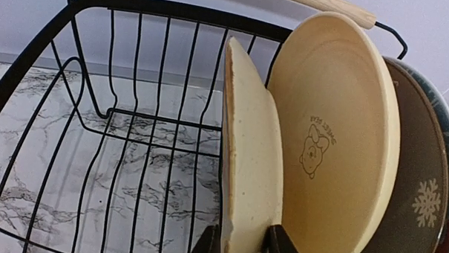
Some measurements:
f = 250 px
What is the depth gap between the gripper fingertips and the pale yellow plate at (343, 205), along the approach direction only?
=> roughly 1.8 centimetres
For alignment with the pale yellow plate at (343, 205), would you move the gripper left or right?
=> right
